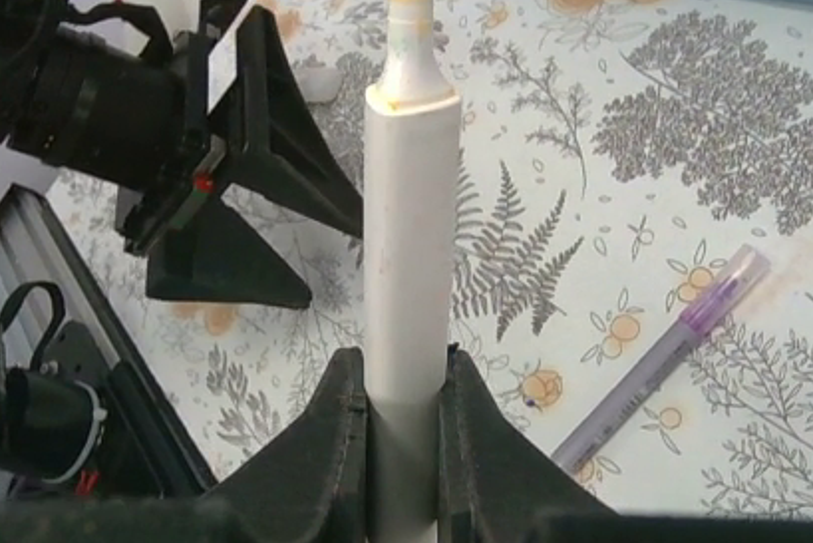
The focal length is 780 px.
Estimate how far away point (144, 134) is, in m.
0.323
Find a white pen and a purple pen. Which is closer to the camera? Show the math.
White pen: at (412, 102), depth: about 9.6 cm
Purple pen: at (748, 265), depth: about 29.8 cm
Comparison: 9.6 < 29.8
Answer: white pen
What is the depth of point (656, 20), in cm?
37.8
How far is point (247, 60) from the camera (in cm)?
33.8
